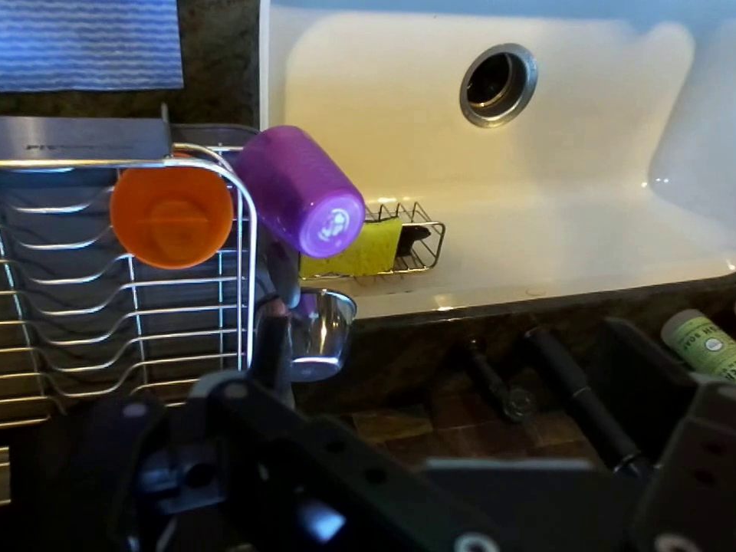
<question>How far is pixel 432,24 located from the white sink @ 527,169 in cm? Round it. Return JSON.</question>
<answer>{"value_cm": 28}</answer>
<question>Find the depth of the silver bowl @ 326,331. Use cm. Round it. Return JSON.</question>
<answer>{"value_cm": 44}</answer>
<question>distance from camera to the orange cup @ 172,218 in cm? Round it. Return JSON.</question>
<answer>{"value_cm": 38}</answer>
